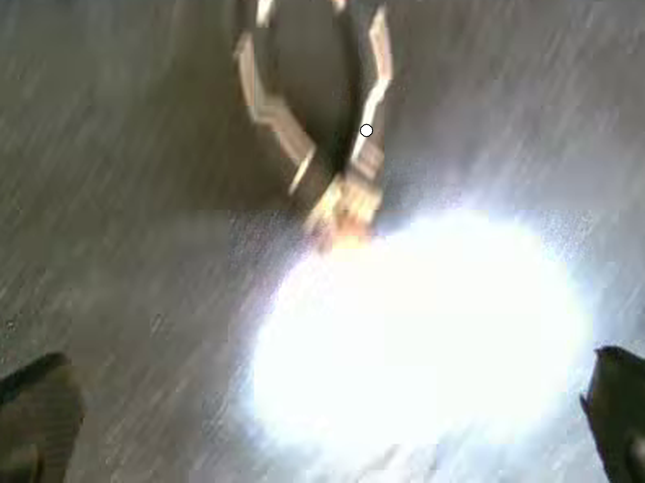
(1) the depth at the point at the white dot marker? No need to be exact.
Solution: About 21 centimeters.
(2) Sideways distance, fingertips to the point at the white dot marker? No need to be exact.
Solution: Right 1 centimeter.
